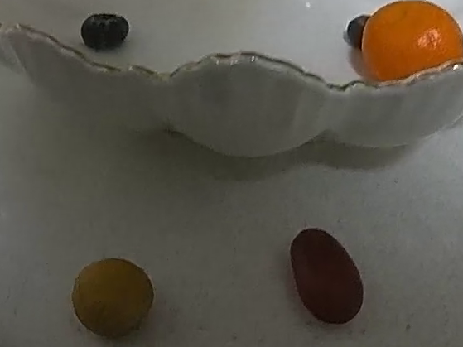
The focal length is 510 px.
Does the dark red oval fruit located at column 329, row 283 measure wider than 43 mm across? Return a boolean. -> false
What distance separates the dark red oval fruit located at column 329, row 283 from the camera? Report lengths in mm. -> Depth: 144 mm.
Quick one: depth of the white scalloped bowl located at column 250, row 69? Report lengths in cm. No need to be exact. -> Roughly 11 cm from the viewpoint.
